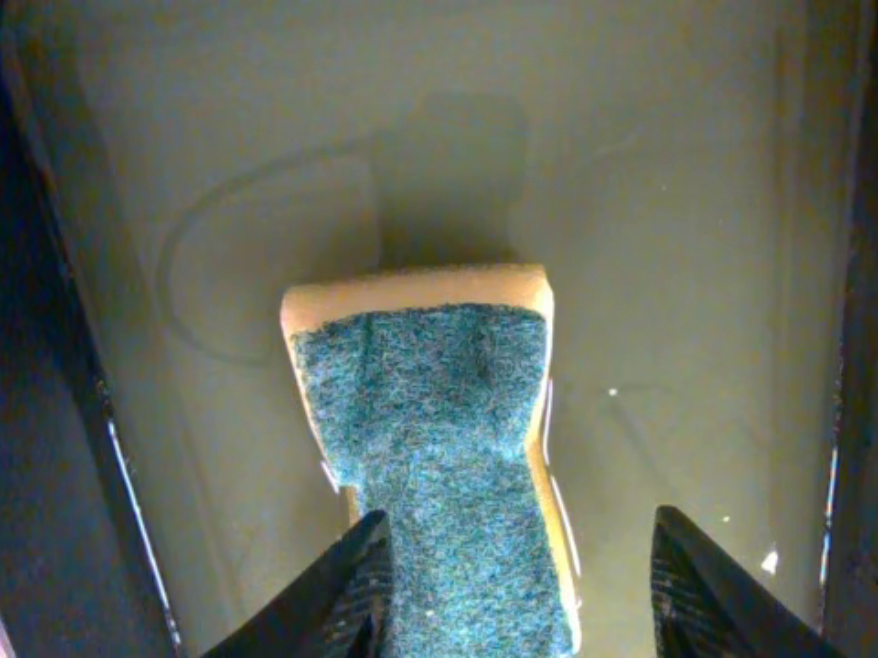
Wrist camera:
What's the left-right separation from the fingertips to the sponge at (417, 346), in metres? My estimate is 0.019 m to the left.
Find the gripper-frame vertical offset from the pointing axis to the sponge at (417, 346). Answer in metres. The gripper should go 0.021 m up.
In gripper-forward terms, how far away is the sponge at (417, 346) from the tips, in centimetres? Close to 2.7 cm.
